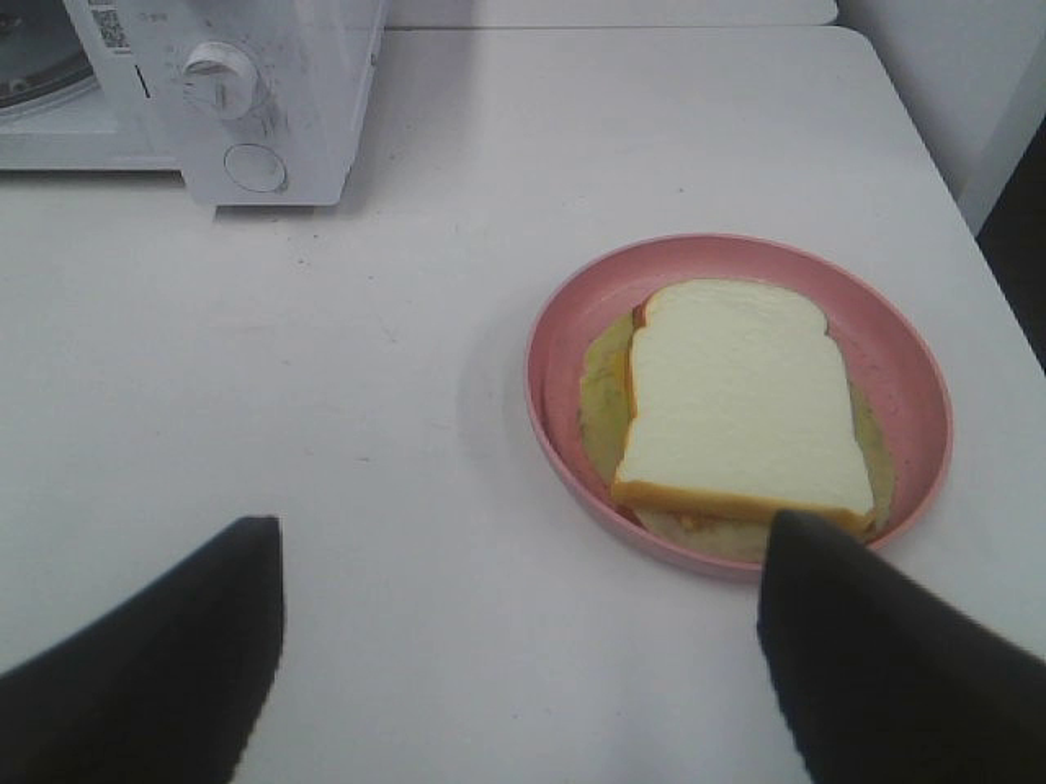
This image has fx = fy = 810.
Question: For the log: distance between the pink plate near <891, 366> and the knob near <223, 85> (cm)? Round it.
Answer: about 38 centimeters

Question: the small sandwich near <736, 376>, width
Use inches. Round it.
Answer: about 4 inches

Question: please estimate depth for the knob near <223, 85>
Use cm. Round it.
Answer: about 43 centimeters

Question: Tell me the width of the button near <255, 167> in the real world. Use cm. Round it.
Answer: about 4 centimeters

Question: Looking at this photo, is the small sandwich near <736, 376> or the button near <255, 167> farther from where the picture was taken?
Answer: the button

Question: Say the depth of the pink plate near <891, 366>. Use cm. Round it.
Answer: about 43 centimeters

